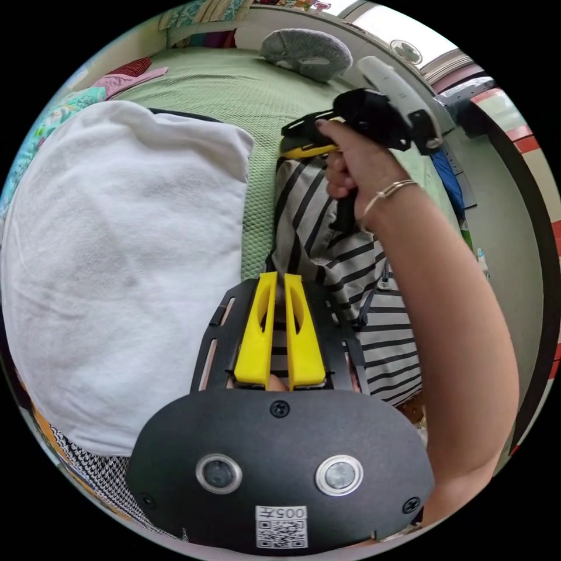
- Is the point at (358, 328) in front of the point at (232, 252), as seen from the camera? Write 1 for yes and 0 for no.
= 0
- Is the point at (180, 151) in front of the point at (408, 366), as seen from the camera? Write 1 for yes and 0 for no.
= 1
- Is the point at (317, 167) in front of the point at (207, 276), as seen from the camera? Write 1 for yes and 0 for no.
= 0
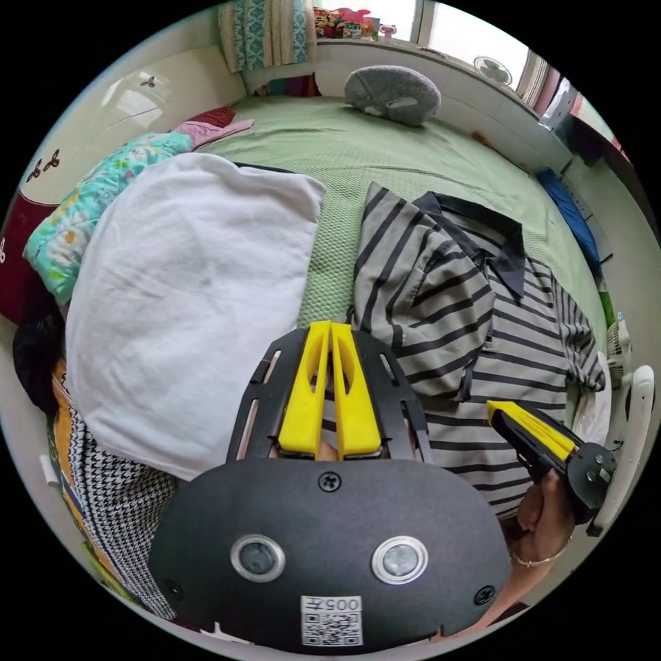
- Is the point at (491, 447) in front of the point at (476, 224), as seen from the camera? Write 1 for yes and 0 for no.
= 1
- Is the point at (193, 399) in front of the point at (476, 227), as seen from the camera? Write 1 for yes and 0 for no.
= 1
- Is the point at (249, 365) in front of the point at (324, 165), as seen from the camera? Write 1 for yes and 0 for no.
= 1
